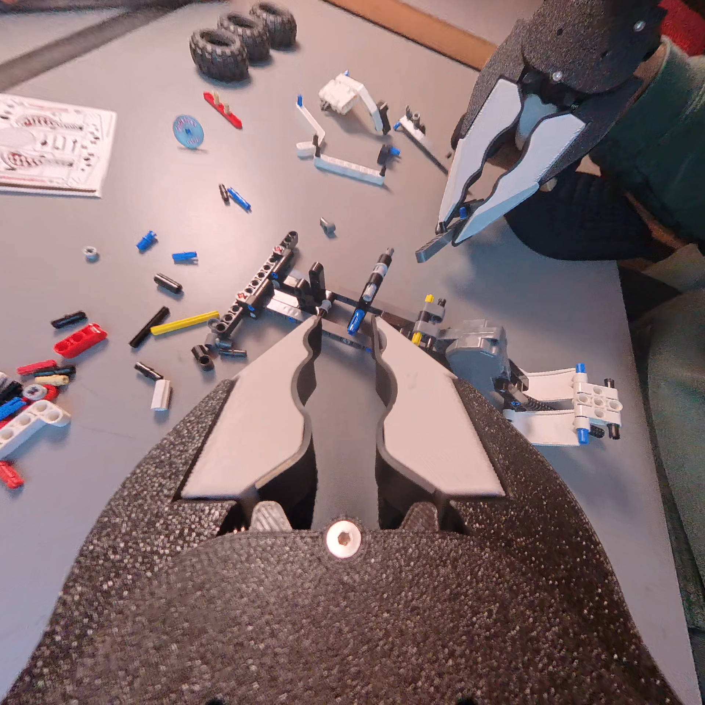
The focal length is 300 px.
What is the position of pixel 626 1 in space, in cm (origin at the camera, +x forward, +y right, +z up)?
(17.4, 16.1, 20.6)

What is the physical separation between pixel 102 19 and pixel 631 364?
633 millimetres

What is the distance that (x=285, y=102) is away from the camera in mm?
323

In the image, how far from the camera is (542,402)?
0.202 m

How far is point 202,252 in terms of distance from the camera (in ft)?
0.712

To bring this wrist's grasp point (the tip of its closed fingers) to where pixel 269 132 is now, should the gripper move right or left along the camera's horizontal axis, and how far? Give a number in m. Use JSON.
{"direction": "left", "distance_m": 0.083}

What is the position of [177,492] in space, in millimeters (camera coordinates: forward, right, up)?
(64, -38, -30)

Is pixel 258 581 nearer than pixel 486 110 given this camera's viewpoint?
Yes

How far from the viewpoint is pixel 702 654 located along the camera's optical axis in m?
0.172

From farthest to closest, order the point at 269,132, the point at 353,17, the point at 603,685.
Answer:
the point at 353,17 > the point at 269,132 > the point at 603,685

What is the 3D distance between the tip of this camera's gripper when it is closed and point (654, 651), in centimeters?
24.6

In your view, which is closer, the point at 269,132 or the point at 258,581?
the point at 258,581

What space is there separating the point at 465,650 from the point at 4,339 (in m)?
0.247

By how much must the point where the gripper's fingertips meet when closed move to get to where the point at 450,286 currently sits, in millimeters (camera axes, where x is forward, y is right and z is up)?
(104, 85, 43)

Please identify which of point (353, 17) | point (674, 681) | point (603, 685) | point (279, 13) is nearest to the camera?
point (603, 685)

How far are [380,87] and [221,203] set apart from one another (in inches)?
11.89

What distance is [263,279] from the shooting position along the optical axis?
0.200m

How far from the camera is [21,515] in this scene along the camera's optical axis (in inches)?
5.28

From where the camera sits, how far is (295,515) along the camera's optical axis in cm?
15.7

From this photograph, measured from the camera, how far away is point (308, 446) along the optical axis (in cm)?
7.4

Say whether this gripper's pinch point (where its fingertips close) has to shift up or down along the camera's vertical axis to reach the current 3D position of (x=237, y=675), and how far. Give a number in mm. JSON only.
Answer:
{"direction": "down", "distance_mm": 56}

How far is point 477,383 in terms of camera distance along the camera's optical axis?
0.622ft

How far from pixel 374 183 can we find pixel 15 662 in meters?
0.375

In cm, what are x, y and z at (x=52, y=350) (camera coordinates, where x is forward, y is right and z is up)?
(16.7, -16.9, 0.1)

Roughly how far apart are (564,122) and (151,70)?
0.380 metres

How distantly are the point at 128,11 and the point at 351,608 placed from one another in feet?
1.881

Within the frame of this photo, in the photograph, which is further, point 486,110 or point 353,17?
point 353,17
